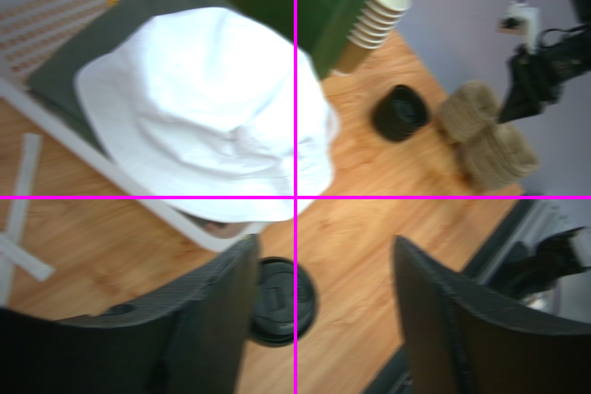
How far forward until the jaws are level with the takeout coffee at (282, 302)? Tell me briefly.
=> About 0.065 meters, forward only.
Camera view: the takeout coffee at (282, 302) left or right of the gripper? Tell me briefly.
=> Should be left.
